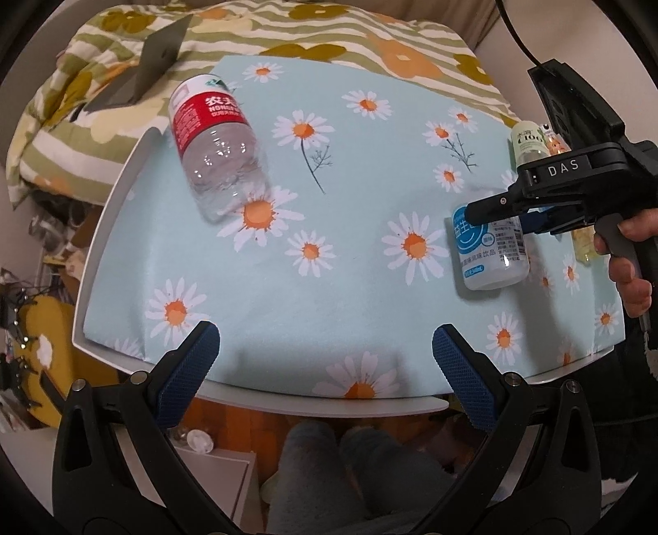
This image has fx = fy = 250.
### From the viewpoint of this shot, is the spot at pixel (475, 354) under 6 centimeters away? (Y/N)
N.

